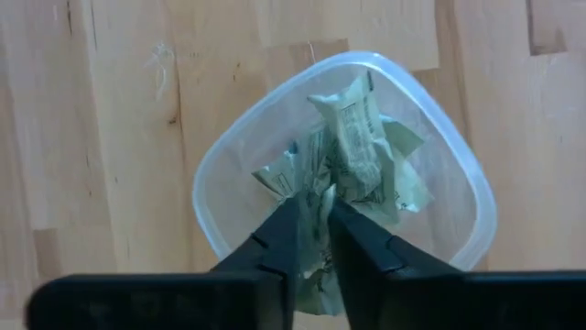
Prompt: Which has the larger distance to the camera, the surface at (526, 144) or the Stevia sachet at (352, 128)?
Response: the surface at (526, 144)

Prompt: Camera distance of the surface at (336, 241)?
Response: 94 millimeters

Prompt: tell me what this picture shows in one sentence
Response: a dark gripper is reaching into a clear plastic container of pale green printed paper packets on a light wooden surface.

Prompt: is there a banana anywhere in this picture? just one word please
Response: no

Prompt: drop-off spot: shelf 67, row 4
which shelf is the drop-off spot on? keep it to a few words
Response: shelf 67

